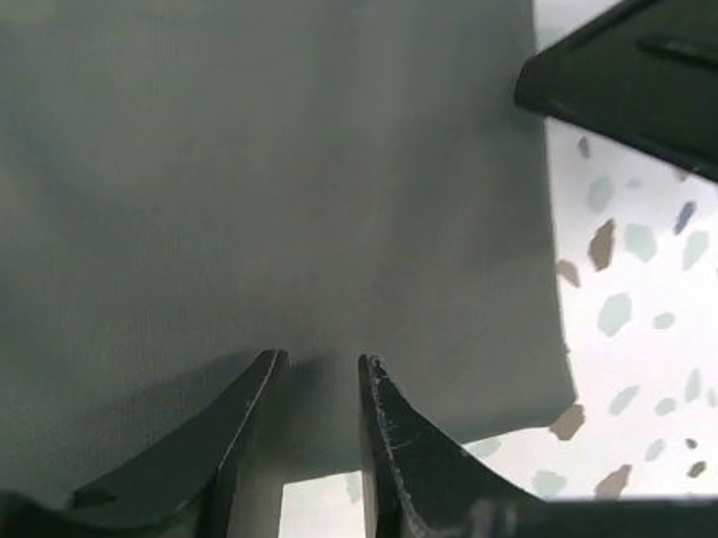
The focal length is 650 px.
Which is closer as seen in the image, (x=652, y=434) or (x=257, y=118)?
(x=257, y=118)

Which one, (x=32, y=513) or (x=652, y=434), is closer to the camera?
(x=32, y=513)

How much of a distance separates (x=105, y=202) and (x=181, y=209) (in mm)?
20

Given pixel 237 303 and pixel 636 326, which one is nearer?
pixel 237 303

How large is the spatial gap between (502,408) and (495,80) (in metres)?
0.109

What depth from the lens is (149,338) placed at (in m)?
0.178

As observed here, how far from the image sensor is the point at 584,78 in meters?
0.161

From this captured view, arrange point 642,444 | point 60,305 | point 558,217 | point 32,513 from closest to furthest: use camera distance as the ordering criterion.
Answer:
point 32,513 → point 60,305 → point 558,217 → point 642,444

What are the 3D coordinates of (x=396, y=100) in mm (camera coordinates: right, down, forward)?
(12, -53, 202)

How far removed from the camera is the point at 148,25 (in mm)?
176

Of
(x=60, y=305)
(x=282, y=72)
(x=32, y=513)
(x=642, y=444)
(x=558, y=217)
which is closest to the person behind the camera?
(x=32, y=513)

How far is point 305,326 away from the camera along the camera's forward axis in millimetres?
195

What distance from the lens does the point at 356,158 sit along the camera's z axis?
19.8cm

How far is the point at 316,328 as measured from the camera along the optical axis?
0.196 meters

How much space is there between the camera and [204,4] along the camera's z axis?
0.598ft

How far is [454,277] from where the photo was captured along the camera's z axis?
203 mm

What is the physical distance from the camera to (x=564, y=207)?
24.4 centimetres

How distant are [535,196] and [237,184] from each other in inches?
4.04

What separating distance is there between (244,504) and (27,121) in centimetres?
12.1

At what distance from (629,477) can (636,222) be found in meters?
0.103

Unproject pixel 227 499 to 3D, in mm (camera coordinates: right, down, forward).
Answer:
(-17, 31, 86)

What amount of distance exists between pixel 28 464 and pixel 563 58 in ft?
0.576

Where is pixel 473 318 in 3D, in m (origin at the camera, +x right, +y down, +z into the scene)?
(0.036, 0.016, 0.203)
